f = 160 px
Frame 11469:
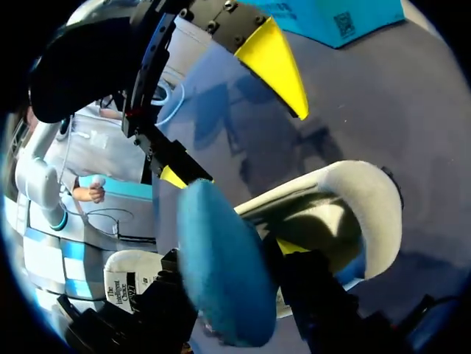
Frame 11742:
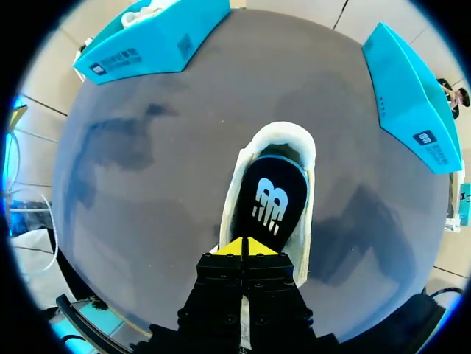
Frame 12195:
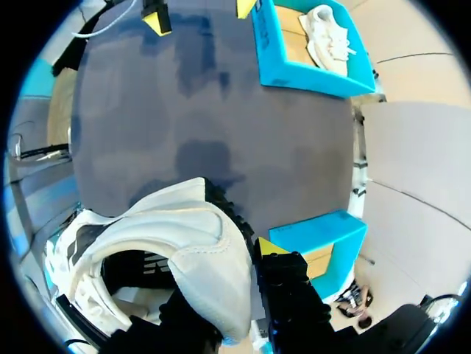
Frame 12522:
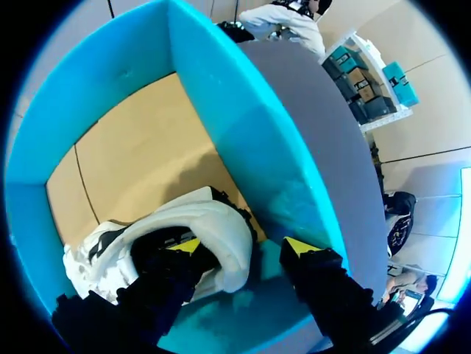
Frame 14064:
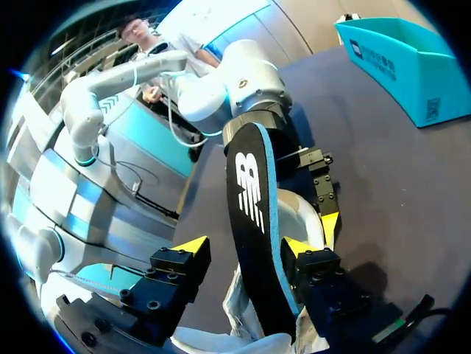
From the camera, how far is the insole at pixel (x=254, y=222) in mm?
106 mm
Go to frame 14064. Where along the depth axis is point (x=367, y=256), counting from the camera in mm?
128 mm
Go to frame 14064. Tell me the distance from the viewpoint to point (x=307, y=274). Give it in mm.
65 mm
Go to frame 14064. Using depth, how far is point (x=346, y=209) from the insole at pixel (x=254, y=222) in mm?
151 mm
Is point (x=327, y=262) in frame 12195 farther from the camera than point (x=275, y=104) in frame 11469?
yes
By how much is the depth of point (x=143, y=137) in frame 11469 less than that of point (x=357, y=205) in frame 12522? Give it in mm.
158 mm
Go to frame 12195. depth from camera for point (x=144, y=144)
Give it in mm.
323 mm
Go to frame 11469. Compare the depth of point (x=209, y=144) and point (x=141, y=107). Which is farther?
point (x=209, y=144)
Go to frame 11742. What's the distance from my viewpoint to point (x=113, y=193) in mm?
217 mm
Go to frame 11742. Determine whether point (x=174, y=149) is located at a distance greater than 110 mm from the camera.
yes
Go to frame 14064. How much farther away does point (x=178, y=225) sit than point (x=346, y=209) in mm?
263 mm
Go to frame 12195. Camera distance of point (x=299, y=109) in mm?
376 mm
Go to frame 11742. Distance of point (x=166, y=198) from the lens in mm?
214 mm
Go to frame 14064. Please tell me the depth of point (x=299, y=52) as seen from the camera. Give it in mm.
1206 mm
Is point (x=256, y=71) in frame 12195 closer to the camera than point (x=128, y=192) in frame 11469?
yes
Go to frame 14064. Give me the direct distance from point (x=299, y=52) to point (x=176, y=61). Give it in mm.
1537 mm
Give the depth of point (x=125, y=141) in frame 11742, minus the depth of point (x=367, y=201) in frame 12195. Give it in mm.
-1189 mm
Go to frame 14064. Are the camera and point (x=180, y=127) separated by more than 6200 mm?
no
